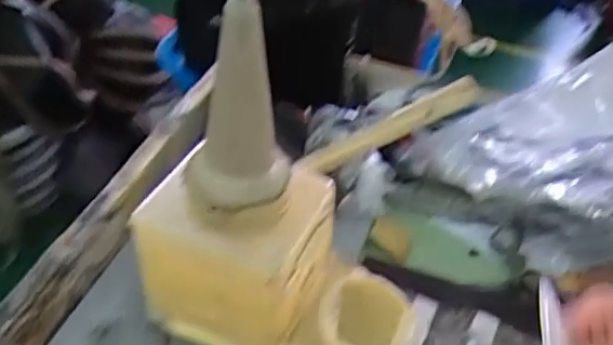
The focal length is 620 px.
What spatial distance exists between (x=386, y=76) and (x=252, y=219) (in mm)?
369

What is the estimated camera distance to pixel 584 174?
1.905 feet

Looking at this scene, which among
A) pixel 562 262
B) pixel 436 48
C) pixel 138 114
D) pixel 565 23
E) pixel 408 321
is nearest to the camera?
pixel 408 321

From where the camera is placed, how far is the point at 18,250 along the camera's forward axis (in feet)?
4.611

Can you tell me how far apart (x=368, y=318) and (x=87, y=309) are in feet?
0.746

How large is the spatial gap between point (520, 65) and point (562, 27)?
0.455 m

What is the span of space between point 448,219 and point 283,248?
0.865 feet

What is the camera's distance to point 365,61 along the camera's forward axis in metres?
0.698

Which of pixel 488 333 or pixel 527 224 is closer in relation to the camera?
pixel 488 333

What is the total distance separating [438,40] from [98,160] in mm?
846

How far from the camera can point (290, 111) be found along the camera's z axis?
1.987 feet

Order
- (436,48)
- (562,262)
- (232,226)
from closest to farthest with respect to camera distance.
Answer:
(232,226) → (562,262) → (436,48)

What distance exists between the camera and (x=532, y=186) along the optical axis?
0.574 metres

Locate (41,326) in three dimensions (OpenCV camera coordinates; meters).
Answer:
(-0.198, 0.115, 0.460)

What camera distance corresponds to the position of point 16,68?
1.170 m

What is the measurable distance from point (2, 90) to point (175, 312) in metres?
0.952

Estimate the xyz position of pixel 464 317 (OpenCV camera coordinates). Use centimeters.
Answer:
(13.4, 12.3, 51.5)

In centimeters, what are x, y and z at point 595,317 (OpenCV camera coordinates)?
(17.6, 8.8, 36.9)

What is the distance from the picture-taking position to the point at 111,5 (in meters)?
1.436

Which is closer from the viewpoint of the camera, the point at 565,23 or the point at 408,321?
the point at 408,321

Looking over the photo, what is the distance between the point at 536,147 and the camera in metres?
0.606

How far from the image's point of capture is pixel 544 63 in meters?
2.021

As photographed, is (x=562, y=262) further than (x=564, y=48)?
No
